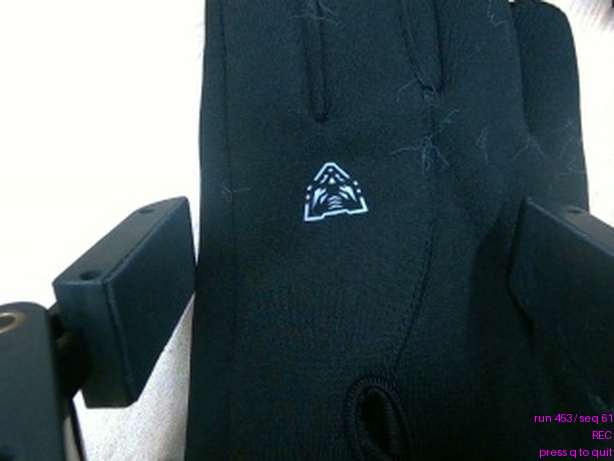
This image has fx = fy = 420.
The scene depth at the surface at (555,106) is 120 mm.
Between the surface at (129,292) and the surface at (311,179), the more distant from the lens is the surface at (311,179).
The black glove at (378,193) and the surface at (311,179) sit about 17 mm from each other.
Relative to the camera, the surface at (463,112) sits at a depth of 116 mm.
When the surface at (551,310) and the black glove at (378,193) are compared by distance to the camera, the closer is the surface at (551,310).
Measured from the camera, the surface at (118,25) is 134 mm away.
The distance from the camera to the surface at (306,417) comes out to 85 mm.
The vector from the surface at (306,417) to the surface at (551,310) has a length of 54 mm.
